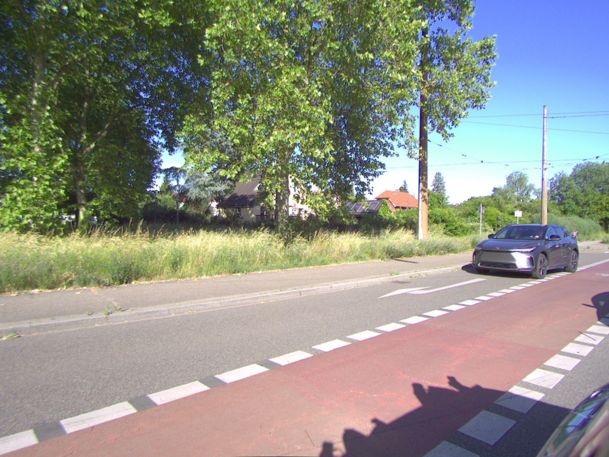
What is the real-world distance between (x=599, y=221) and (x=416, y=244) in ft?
134

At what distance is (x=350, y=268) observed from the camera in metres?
11.7

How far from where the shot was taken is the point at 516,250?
11451mm

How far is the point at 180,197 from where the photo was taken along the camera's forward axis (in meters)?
52.8

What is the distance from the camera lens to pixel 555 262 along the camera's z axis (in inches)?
482

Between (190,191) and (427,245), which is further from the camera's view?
(190,191)

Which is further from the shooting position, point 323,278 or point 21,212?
point 21,212

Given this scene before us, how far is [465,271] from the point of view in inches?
504

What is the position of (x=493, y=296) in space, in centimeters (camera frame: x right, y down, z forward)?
(404, 139, 839)

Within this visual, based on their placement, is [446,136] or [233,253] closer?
[233,253]

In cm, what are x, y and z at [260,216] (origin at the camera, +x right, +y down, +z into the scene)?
(-495, -130, 4173)

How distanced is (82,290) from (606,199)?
2534 inches

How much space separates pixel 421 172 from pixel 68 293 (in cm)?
1712

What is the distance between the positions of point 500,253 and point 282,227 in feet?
26.1

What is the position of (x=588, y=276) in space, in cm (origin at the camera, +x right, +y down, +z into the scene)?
(839, 136, 1179)

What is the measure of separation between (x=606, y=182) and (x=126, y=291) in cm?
6451

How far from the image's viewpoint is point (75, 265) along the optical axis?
7929mm

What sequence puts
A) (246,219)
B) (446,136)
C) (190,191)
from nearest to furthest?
(446,136) < (246,219) < (190,191)

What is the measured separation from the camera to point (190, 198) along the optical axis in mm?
51868

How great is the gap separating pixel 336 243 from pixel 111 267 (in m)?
8.70

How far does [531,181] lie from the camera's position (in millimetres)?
69323

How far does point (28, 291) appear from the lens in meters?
6.78

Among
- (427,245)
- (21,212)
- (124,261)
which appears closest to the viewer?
(124,261)
